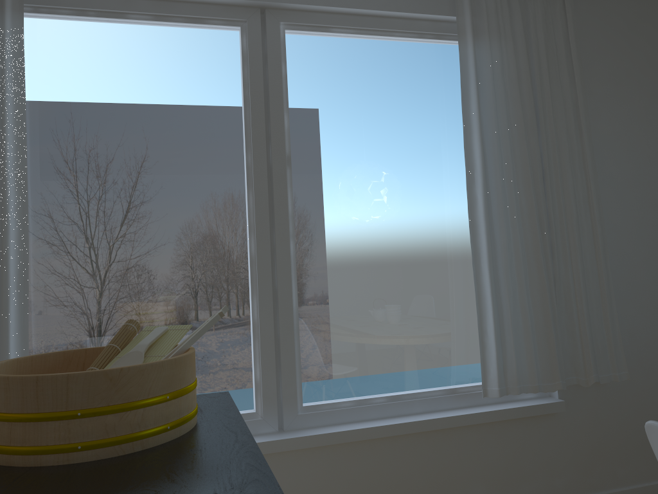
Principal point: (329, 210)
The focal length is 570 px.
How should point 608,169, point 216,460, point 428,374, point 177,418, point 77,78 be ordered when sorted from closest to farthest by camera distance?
point 216,460 → point 177,418 → point 77,78 → point 428,374 → point 608,169

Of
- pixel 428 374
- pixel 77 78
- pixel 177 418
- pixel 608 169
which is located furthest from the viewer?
pixel 608 169

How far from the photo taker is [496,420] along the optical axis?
2622mm

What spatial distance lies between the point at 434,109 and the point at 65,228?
1.81 m

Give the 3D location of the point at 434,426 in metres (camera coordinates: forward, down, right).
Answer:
(2.54, 0.96, 0.47)

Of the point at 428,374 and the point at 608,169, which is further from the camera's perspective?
the point at 608,169

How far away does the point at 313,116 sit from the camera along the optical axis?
2700 millimetres

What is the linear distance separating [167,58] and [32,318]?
1.24m

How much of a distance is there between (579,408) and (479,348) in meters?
0.58

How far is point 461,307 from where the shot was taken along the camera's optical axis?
2795 millimetres

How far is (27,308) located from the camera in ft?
7.11

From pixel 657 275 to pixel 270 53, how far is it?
7.61 feet

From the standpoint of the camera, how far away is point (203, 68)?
8.48 feet

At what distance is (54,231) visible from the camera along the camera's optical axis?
234 centimetres

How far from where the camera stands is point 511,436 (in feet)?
8.82

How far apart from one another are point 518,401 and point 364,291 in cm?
94

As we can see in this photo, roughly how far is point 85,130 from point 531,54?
2.18m

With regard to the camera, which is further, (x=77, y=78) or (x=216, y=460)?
(x=77, y=78)

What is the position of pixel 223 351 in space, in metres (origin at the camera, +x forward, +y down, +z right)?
(2.47, 0.61, -0.46)

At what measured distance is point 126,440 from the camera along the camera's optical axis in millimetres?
917

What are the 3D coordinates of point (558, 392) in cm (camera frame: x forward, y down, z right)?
(278, 88, 112)

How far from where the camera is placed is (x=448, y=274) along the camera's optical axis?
9.18 ft

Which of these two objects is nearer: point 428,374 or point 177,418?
point 177,418
